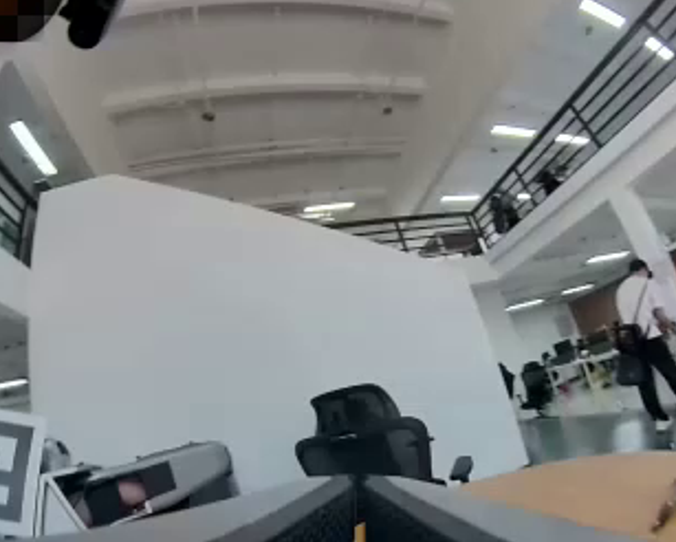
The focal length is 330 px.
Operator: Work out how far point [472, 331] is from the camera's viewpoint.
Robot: about 9.8 ft
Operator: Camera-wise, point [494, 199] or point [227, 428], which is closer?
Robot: point [227, 428]
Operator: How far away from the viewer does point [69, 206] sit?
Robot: about 8.5 ft
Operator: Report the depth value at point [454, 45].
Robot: about 16.7 ft
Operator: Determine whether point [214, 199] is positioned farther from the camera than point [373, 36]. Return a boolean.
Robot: false
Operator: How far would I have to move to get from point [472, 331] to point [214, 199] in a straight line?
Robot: about 8.8 ft
